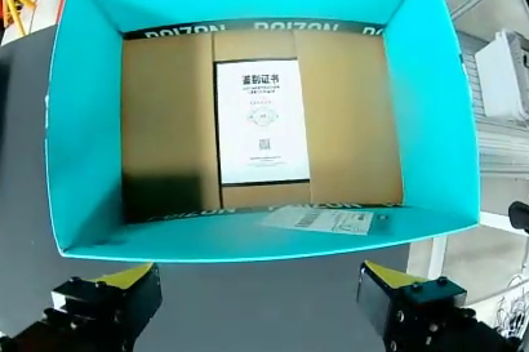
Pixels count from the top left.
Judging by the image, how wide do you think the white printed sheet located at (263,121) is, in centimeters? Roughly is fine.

Approximately 11cm

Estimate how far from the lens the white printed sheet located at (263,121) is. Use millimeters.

Approximately 348mm

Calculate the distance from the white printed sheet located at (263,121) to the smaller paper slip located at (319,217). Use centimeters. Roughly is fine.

Approximately 15cm

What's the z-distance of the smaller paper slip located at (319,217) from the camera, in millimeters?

Approximately 274mm

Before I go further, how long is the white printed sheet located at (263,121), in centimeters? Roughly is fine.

Approximately 17cm

